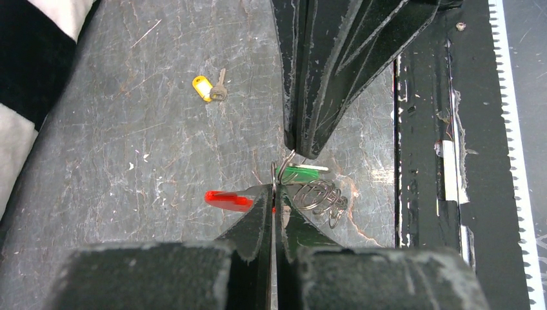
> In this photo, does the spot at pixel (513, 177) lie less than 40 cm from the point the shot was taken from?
yes
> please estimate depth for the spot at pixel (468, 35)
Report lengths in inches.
13.8
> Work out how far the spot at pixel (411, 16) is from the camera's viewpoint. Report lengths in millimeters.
110
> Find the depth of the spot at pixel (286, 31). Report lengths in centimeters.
9.0
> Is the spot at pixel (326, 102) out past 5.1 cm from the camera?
yes
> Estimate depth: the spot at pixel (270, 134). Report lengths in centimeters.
36.5
